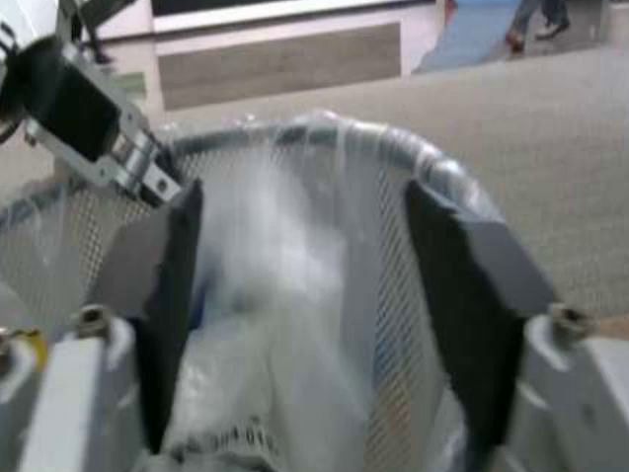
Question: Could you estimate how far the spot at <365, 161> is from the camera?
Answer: 0.22m

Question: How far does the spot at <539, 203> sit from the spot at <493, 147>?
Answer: 0.40m

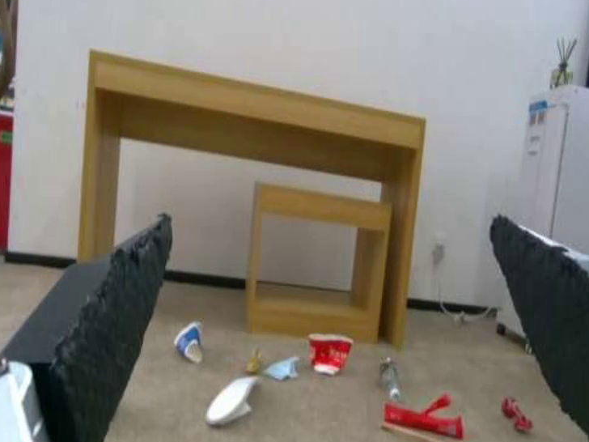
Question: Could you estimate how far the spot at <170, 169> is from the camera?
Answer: 2.10m

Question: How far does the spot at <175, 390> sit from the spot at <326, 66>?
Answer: 1.55m

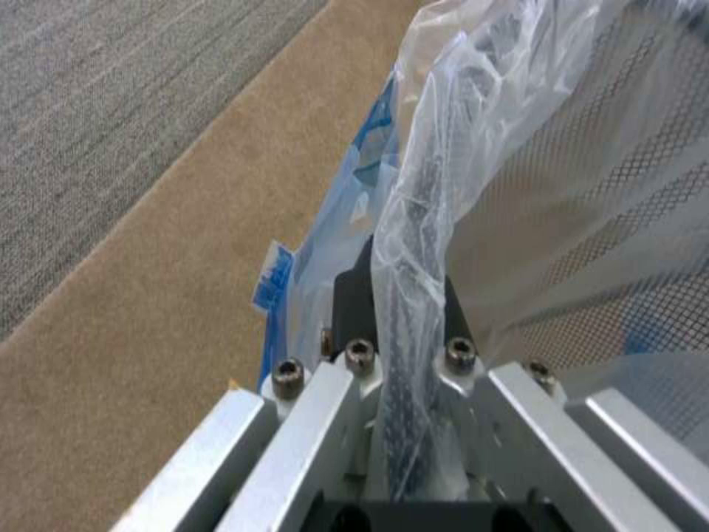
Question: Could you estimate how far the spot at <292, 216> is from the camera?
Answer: 0.58m

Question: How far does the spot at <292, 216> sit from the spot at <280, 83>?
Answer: 0.24m

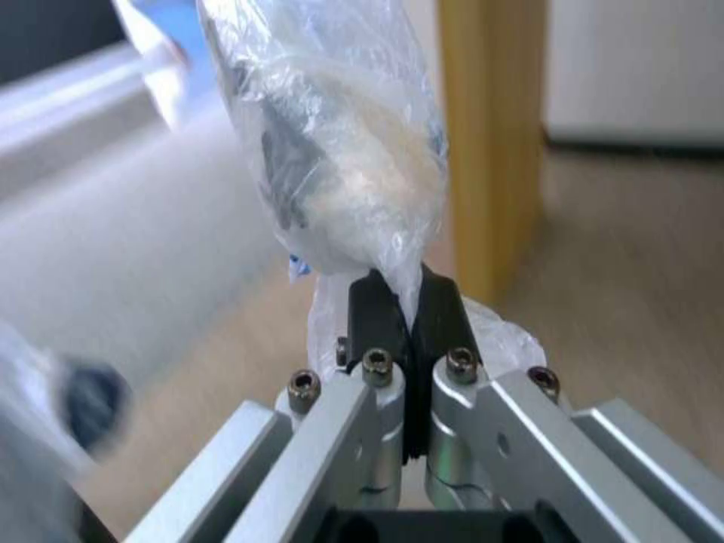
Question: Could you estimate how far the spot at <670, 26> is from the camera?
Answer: 0.79m

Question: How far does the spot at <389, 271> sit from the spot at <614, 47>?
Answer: 1.03m

